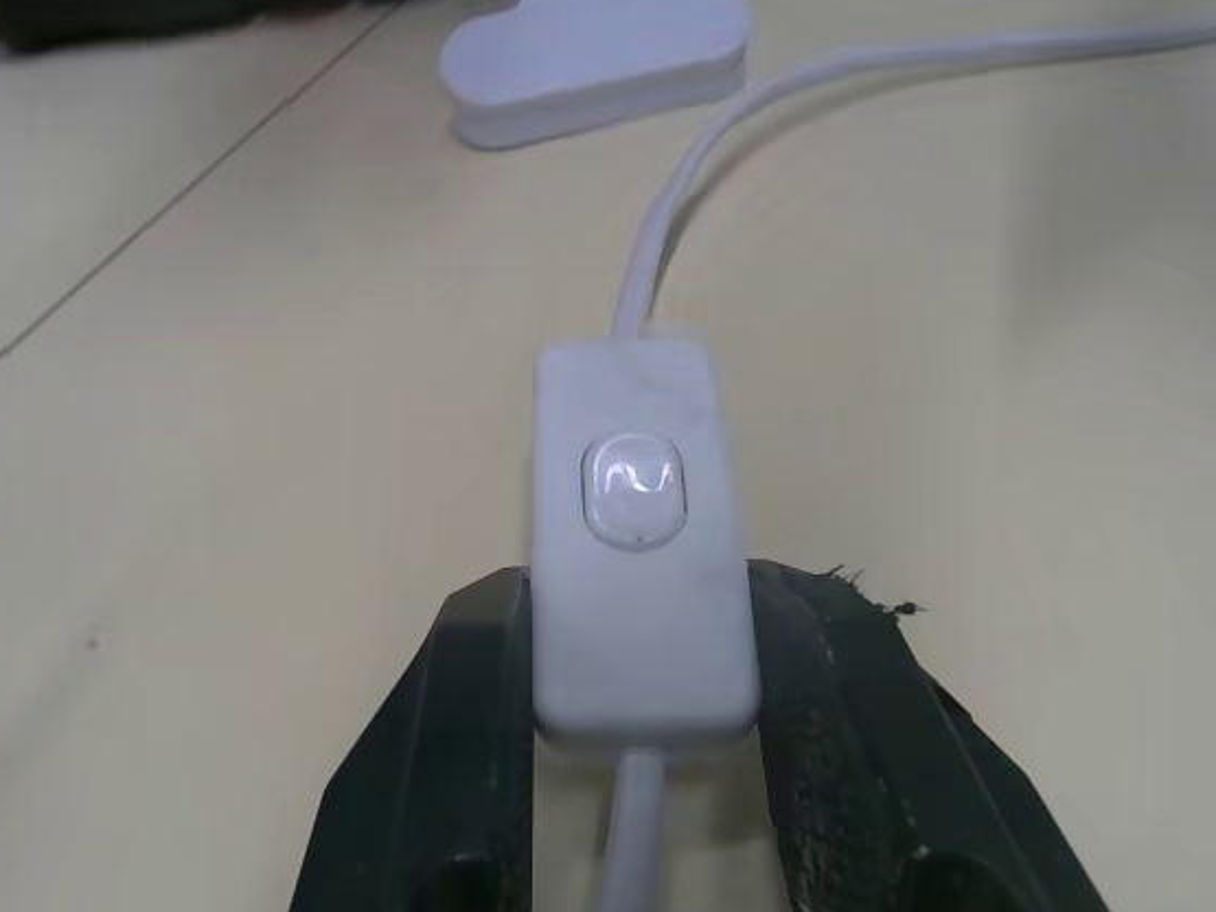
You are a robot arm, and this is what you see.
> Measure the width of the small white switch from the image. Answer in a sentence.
The physical width of the small white switch comes out to 1.0 centimetres.
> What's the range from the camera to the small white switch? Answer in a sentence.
The distance between the camera and the small white switch comes out to 8.8 centimetres.
